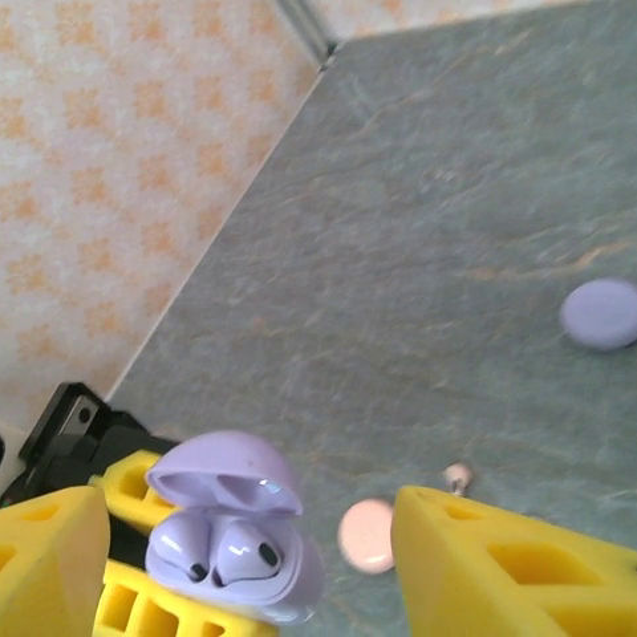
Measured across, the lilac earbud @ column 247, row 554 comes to 1.4 centimeters.
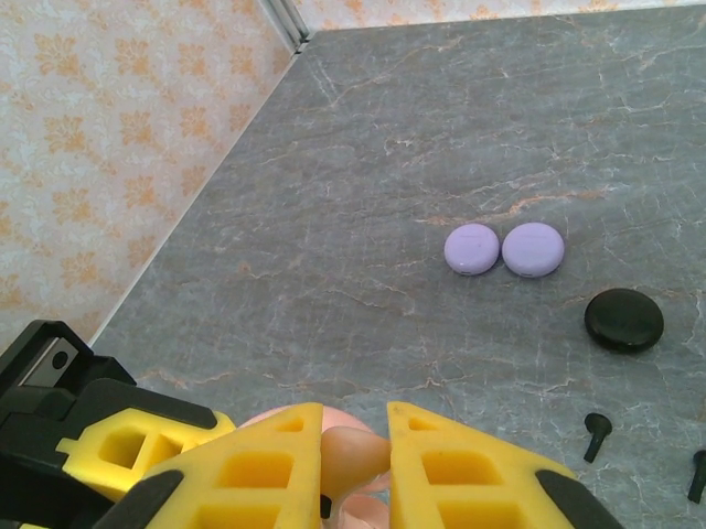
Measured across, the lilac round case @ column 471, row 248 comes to 4.7 centimeters.
